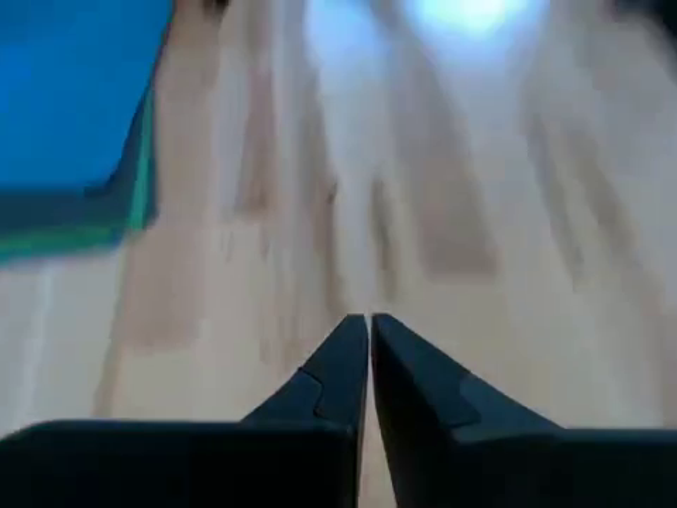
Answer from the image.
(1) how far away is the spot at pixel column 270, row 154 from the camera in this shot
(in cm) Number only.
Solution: 32.6
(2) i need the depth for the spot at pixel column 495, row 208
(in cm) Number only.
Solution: 30.1
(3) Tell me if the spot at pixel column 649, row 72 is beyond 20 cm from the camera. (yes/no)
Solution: yes
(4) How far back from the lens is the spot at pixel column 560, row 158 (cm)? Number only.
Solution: 32.4
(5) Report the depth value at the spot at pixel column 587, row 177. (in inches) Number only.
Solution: 12.4
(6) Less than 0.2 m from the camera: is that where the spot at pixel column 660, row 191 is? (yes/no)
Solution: no
